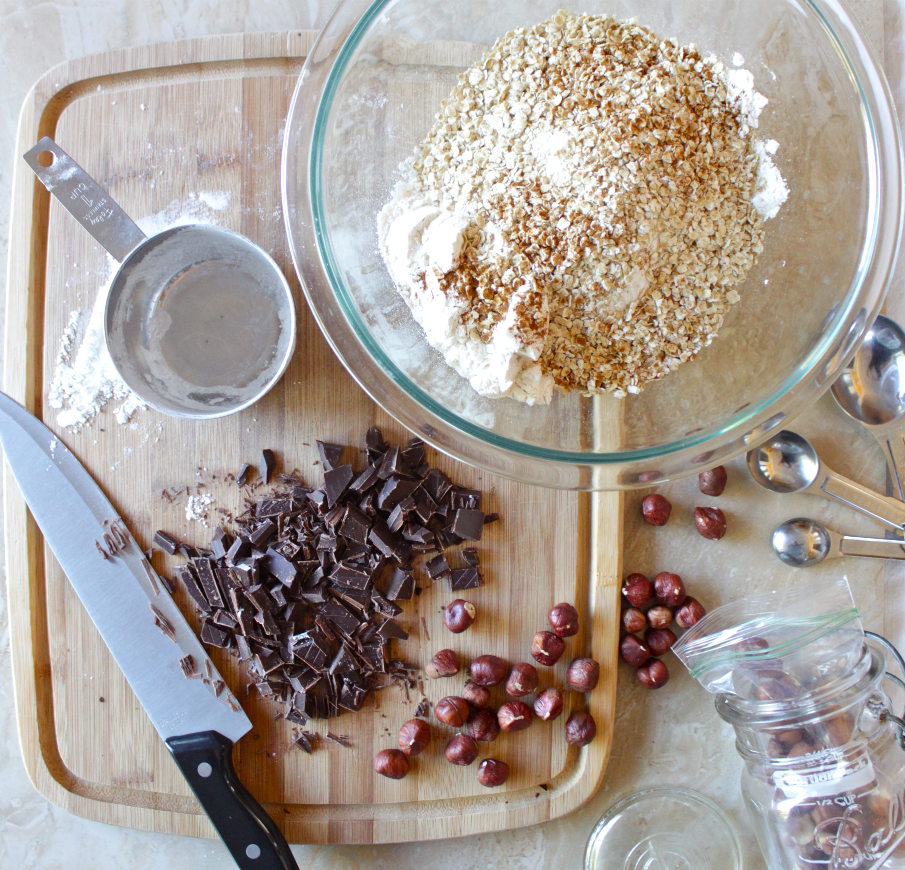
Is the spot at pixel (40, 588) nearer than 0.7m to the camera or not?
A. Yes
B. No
A
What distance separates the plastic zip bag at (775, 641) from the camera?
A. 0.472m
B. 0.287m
A
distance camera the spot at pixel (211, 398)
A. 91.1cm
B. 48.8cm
B
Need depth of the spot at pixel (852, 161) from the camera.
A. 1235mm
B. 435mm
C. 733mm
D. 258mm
B
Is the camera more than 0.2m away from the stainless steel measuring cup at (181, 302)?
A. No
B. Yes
B
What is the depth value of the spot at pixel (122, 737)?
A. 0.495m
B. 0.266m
A
